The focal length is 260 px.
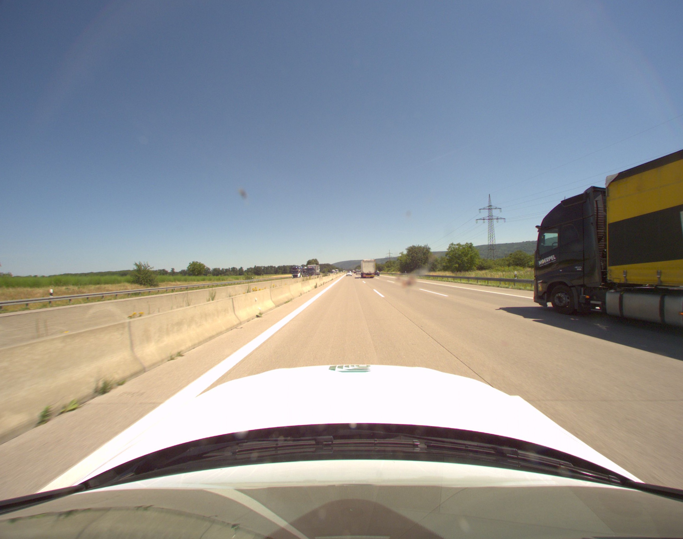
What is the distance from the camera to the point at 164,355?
440 cm

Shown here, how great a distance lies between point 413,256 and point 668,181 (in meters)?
73.1

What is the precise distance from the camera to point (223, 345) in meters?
5.33

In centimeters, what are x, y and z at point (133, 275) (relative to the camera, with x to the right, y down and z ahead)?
(-3093, 112, 3708)

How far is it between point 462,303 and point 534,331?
5.41m

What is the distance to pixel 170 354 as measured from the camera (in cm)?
452

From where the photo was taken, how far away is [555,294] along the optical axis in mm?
8787

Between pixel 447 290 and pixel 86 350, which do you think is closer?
pixel 86 350

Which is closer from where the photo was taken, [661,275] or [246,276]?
[661,275]

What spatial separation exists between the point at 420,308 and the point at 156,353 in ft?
27.8

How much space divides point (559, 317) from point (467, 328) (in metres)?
3.70

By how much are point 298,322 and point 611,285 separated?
866 centimetres

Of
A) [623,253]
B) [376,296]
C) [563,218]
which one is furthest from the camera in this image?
[376,296]

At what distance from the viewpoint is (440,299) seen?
1302 centimetres

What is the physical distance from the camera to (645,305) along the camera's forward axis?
240 inches

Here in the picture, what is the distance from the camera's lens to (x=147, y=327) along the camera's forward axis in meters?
4.34

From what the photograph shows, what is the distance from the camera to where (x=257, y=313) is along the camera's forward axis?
882 centimetres

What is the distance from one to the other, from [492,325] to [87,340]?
8.18 meters

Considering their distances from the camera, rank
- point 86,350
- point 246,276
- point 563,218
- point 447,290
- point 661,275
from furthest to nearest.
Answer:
point 246,276 → point 447,290 → point 563,218 → point 661,275 → point 86,350

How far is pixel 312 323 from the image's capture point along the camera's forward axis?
752 centimetres

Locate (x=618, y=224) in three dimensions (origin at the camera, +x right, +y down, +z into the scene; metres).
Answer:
(7.12, -1.14, 6.69)

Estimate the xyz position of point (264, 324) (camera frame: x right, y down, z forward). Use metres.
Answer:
(-2.40, 1.64, 7.49)

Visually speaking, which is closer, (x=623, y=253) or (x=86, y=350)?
(x=86, y=350)
